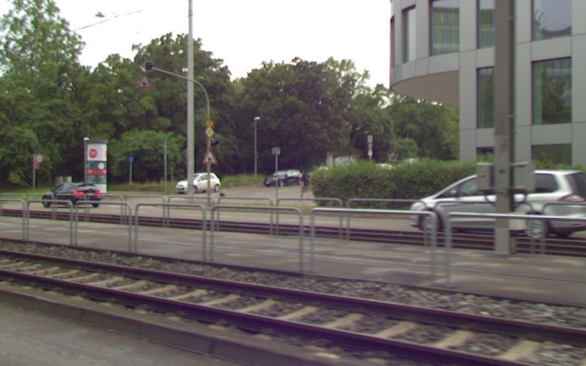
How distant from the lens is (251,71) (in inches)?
2883

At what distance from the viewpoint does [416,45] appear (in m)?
31.8

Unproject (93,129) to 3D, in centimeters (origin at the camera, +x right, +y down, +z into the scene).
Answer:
(-1853, -486, 6091)

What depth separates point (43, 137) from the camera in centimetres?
5428

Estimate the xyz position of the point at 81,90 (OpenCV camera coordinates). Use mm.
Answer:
(-19790, -8361, 61152)

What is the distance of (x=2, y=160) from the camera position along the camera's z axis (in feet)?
179

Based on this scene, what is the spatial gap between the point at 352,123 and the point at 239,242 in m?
60.7

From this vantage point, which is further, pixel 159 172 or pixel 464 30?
pixel 159 172

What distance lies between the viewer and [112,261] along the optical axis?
1079 cm

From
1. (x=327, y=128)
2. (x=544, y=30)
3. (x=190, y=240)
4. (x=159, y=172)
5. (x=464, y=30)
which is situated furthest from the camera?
(x=327, y=128)

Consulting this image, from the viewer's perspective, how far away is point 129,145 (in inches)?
2156

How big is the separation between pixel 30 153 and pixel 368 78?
40498 mm

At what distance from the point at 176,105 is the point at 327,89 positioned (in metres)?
16.8

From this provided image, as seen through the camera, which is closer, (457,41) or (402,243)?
(402,243)

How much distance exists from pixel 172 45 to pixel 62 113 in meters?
12.5

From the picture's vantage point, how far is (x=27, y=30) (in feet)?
221

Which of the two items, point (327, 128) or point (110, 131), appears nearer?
point (110, 131)

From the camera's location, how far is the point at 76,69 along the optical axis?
6435cm

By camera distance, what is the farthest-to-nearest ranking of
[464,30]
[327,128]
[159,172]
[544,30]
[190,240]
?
1. [327,128]
2. [159,172]
3. [464,30]
4. [544,30]
5. [190,240]

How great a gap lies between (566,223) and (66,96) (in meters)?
48.7

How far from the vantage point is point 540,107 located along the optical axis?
93.6 ft

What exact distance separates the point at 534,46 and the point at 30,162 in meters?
40.5

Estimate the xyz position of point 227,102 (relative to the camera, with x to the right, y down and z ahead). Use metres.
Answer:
(-6.75, -8.06, 67.09)
